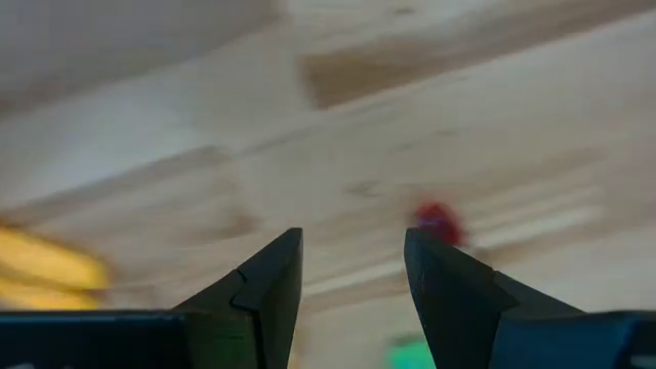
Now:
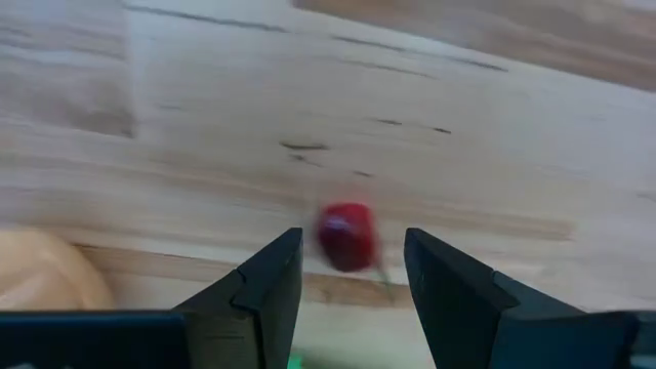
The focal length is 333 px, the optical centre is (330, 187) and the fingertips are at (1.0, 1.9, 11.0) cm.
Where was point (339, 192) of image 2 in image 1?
[407, 202]
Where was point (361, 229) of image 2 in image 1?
[439, 219]
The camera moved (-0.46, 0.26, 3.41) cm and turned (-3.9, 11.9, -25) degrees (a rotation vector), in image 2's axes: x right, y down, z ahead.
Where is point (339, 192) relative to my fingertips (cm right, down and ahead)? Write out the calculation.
In image 1: (407, 202)
Lens distortion: small, but the point shifts too little to triangulate reliably
Depth ≈ 11.0 cm
Right of the camera = (x - centre x) · depth / focal length = (339 - 330) · 11.0 / 333 = 0.3 cm
Down from the camera = (y - centre y) · depth / focal length = (192 - 187) · 11.0 / 333 = 0.2 cm
From the fingertips = (right, down, depth) - fingertips = (0.3, 0.2, 11.0) - (1.0, 1.9, 11.0) = (-0.7, -1.7, 0.0) cm
Would the fingertips close on that exact spot? maybe
